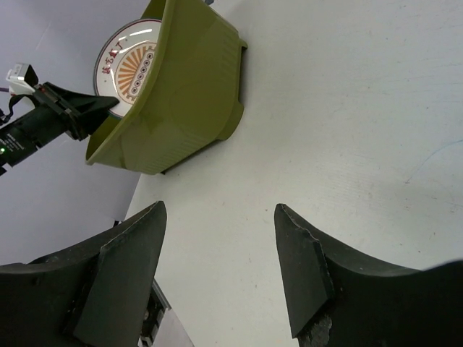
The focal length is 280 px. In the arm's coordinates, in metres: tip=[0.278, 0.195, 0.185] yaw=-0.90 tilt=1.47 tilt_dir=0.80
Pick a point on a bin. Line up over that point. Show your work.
Bin: at (187, 108)
Going straight down, the gripper lands at: (377, 259)
Gap right in the image ≈ -0.166 m
Gap up in the image ≈ 0.227 m
Image right, in the arm's axes = (cos(yaw), sin(yaw)) = (cos(-0.90), sin(-0.90)) = (0.622, -0.783)
Image up, in the arm's axes = (-sin(yaw), cos(yaw)) = (0.783, 0.622)
Move = gap right · image right + gap up · image up = -0.166 · (0.622, -0.783) + 0.227 · (0.783, 0.622) = (0.074, 0.271) m
New position = tip + move = (0.278, 0.195) + (0.074, 0.271) = (0.352, 0.466) m
Length of the move = √(0.074² + 0.271²) = 0.281 m
Lined up before the move (within 0.02 m)? 0.281 ≥ 0.02, so no
